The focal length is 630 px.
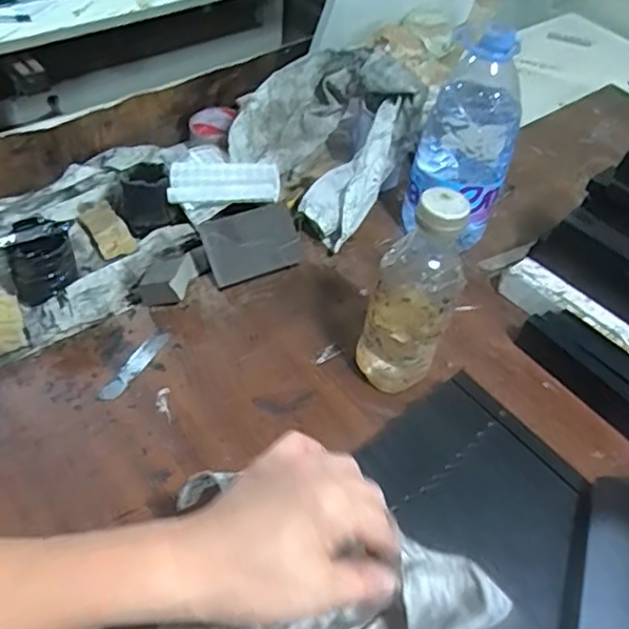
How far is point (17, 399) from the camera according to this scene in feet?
1.867

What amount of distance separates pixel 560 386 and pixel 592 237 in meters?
0.155

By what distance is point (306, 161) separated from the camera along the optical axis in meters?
0.810

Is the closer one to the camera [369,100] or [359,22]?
[369,100]

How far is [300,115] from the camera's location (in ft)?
2.656

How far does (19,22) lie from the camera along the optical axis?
1024mm

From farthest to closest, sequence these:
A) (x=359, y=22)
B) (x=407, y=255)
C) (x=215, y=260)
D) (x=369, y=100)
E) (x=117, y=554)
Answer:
(x=359, y=22) > (x=369, y=100) > (x=215, y=260) > (x=407, y=255) > (x=117, y=554)

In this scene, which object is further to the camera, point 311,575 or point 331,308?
point 331,308

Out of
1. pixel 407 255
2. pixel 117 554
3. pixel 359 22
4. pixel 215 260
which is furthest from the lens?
pixel 359 22

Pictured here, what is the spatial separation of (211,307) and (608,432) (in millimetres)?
415

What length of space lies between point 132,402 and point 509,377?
372 mm

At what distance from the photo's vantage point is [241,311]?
0.663m

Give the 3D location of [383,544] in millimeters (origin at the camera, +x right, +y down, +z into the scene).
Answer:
(35, 118, 323)

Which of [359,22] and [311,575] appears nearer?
[311,575]

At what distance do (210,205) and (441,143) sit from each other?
265 mm

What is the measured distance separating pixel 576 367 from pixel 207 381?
0.369m

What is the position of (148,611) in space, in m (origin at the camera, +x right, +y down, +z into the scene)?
(-0.077, 0.137, 0.290)

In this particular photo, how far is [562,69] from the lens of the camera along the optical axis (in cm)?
109.7

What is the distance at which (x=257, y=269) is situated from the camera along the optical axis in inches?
27.07

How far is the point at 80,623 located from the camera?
289 mm

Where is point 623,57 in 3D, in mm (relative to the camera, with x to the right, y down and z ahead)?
(553, -461, 1125)

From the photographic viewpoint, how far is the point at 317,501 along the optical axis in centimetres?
30.2

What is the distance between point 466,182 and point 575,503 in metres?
0.347
